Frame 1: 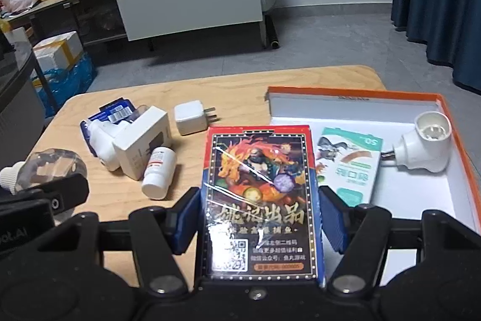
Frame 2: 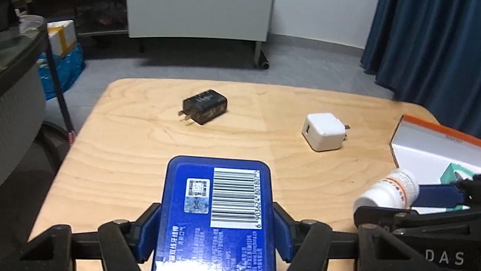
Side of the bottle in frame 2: right.
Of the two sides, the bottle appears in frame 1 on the left.
